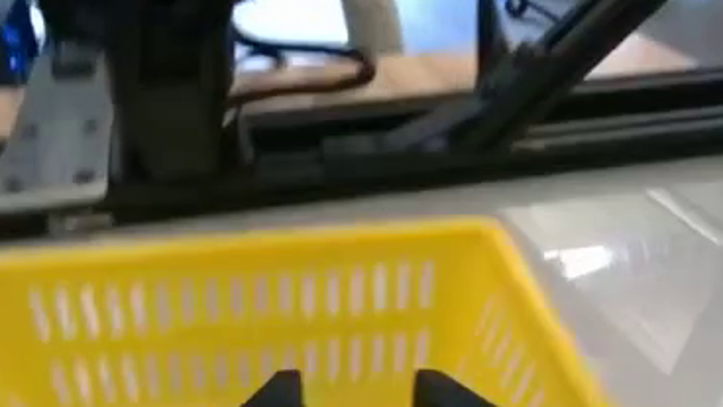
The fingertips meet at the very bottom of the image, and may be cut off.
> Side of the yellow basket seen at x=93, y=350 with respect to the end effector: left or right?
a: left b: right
a
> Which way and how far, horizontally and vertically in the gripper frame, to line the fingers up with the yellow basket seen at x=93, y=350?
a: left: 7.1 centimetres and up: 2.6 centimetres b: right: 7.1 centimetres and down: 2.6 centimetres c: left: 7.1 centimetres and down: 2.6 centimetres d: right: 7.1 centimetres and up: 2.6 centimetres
c
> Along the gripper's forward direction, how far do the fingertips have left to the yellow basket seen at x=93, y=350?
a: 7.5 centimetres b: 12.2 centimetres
a
